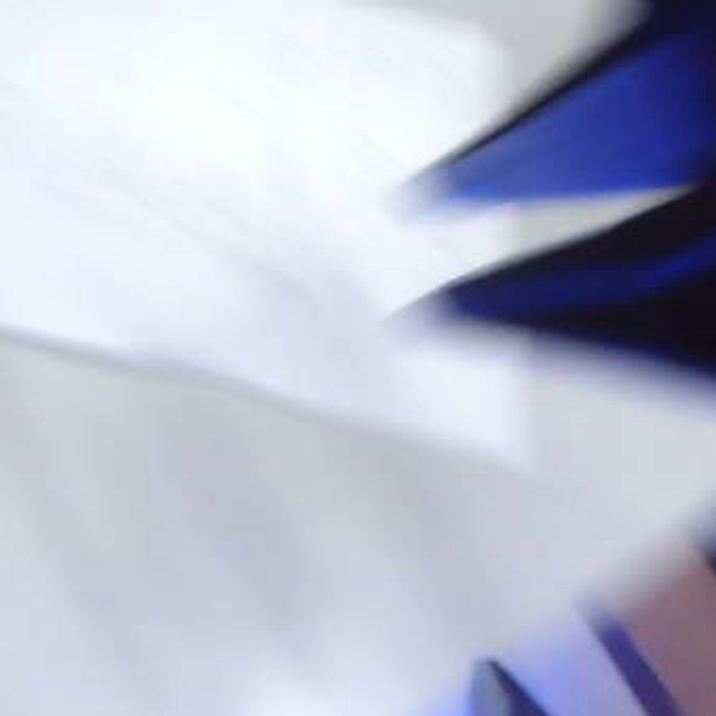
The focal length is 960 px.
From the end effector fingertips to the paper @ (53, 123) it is 289 millimetres.
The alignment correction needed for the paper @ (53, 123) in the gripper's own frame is 61 millimetres left and 40 millimetres down.
